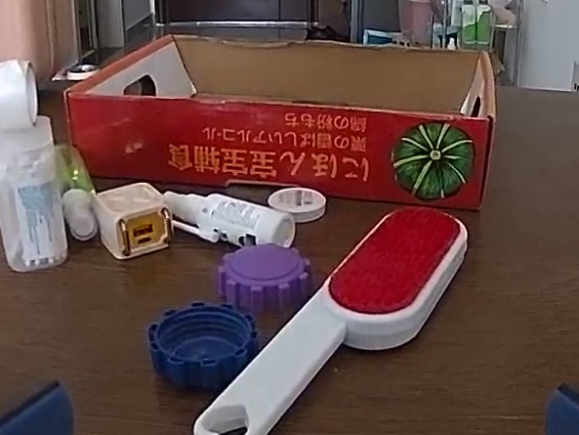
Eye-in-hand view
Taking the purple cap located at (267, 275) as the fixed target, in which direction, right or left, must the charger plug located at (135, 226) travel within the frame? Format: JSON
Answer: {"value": "right"}
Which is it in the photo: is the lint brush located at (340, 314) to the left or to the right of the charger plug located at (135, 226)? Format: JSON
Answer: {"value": "right"}
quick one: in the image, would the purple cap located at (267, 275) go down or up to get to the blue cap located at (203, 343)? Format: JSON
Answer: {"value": "down"}
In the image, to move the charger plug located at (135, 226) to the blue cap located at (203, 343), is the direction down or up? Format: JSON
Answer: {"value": "down"}
